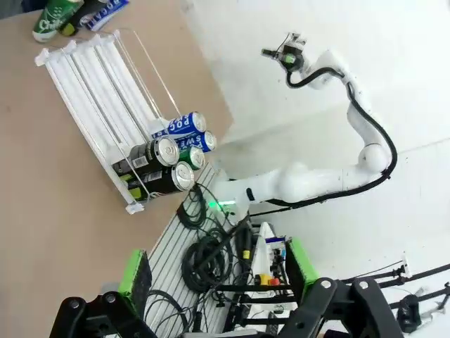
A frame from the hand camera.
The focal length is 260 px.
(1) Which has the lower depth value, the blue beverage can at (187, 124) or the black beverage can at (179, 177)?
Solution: black beverage can
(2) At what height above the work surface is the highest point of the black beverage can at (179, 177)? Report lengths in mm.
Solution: 148
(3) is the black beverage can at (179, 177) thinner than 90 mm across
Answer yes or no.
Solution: yes
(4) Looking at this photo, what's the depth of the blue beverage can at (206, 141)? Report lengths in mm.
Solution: 573
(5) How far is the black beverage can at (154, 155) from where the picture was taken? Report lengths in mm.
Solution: 420
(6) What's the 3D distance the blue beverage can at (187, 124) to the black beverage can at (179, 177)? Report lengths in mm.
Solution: 149
